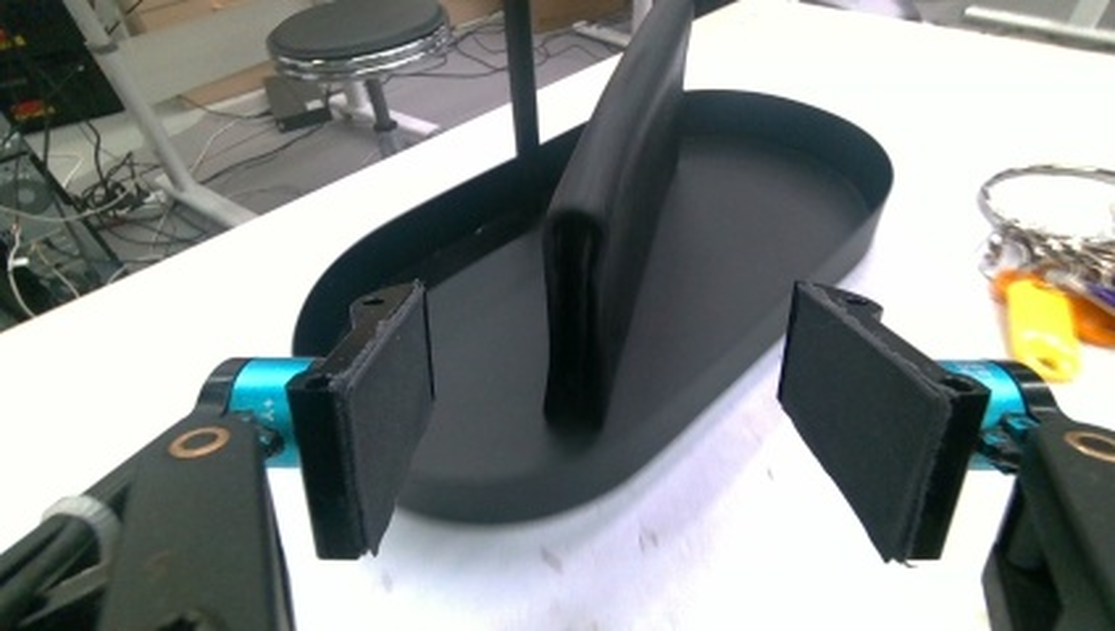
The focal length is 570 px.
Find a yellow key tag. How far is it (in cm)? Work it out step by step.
Location: (1040, 308)
Edges: (1008, 336), (1070, 323)
Apparent size = √((1070 - 1008)² + (336 - 323)²) = 63 px
Real size ≈ 2.3 cm
Depth = focal length × real size / apparent size = 570 × 2.3 / 63 = 20.8 cm
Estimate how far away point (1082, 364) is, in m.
0.212
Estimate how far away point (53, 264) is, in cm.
122.7
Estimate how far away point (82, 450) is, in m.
0.216
